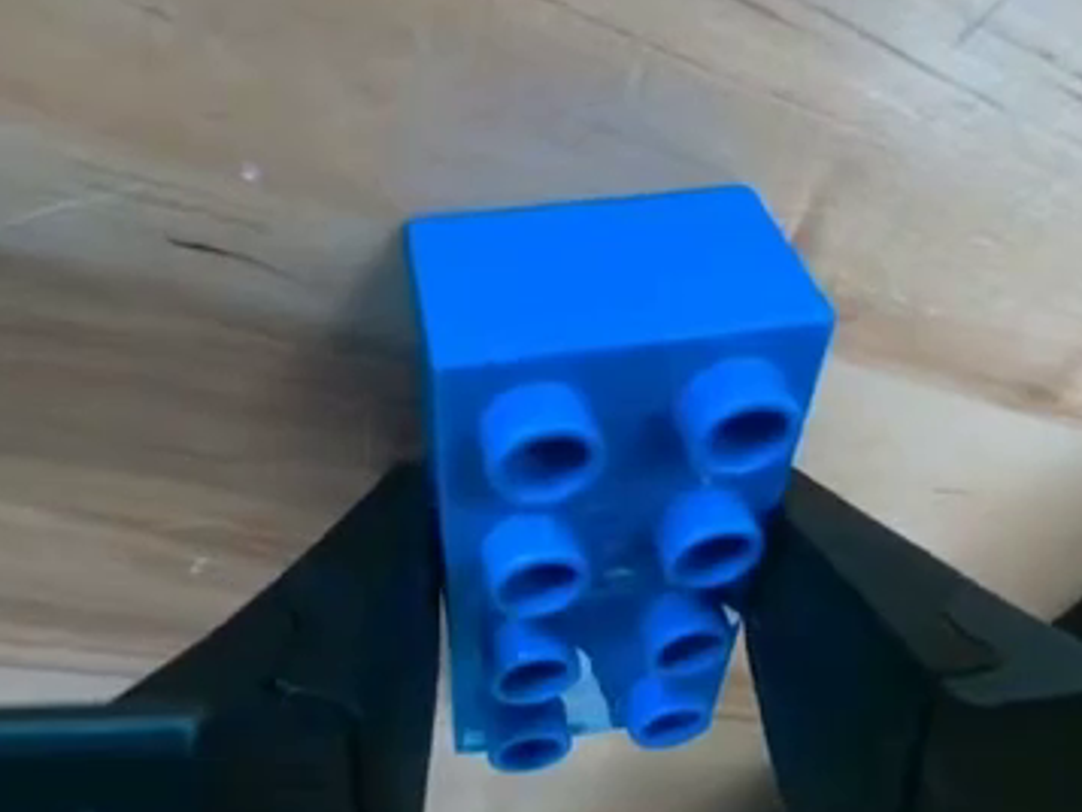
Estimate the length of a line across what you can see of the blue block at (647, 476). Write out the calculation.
True size ≈ 2.8 cm
Opposite edges: (438, 497), (791, 462)
Apparent size = √((791 − 438)² + (497 − 462)²) = 355 px
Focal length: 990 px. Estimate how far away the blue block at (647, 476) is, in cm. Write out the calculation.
Distance = focal length × true size / apparent size = 990 × 2.8 / 355 = 7.8 cm
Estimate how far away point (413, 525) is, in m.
0.088
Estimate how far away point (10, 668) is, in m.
0.113
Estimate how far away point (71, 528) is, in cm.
9.9
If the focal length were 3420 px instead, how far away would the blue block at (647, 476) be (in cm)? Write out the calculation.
Distance = focal length × true size / apparent size = 3420 × 2.8 / 355 = 27.0 cm
